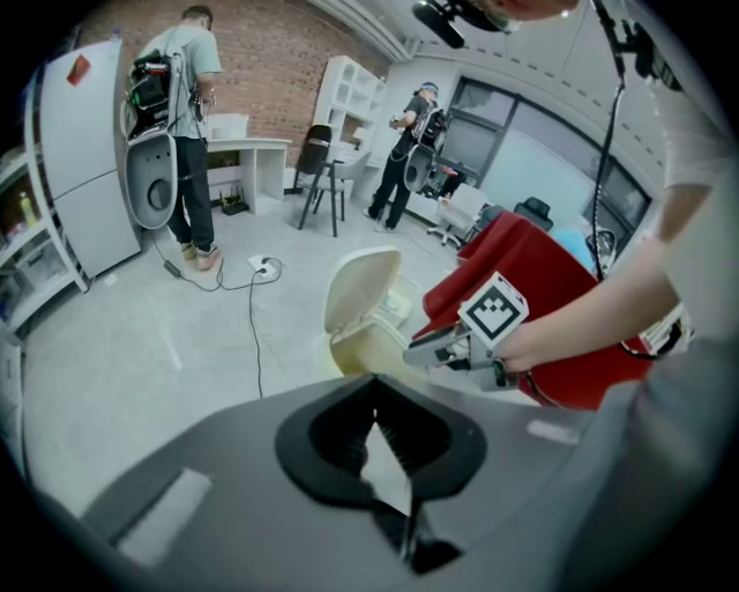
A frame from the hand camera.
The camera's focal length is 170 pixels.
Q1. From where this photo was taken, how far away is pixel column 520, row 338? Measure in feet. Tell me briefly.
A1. Roughly 0.6 feet from the viewpoint.

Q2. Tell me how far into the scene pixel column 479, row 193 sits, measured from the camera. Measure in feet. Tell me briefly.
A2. 6.8 feet, roughly.

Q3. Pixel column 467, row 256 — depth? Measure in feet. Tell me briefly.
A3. About 2.8 feet.

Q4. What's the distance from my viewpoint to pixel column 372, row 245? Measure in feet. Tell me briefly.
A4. Approximately 5.4 feet.

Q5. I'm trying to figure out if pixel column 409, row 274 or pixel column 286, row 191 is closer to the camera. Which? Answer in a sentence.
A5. Pixel column 409, row 274 is closer.

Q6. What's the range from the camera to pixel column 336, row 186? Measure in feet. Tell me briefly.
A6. Maybe 4.4 feet.

